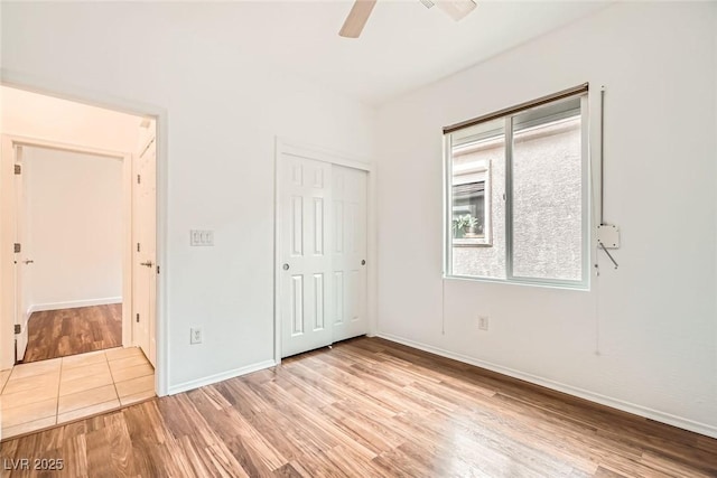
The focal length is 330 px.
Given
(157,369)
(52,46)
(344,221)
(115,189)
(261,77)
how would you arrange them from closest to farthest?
1. (52,46)
2. (157,369)
3. (261,77)
4. (344,221)
5. (115,189)

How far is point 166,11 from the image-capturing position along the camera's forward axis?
2.24 m

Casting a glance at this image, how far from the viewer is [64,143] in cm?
291

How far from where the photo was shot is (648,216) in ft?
6.78

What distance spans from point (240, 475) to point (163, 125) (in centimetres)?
223

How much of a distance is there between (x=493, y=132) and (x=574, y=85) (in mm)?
684

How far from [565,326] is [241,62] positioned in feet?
10.7

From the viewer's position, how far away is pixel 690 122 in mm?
1936

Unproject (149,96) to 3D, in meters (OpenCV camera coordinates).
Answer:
(-1.45, -0.99, 2.30)

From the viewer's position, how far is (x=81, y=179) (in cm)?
544

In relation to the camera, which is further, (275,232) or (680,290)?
(275,232)

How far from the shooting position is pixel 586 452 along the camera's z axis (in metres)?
1.72

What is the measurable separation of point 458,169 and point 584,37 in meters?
1.31

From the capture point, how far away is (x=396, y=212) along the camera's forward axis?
3.62 metres

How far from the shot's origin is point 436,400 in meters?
2.29

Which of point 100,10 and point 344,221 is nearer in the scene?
point 100,10

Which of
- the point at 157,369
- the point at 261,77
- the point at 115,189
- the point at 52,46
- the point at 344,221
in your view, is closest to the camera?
the point at 52,46

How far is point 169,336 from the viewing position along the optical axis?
2.37 m

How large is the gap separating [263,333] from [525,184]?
2536mm

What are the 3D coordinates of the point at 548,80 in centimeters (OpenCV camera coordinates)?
(144, -120, 250)

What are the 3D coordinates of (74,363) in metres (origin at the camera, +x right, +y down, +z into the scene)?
(-2.53, 1.11, 2.95)

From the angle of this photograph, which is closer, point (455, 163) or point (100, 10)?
point (100, 10)

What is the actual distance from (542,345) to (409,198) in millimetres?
1792
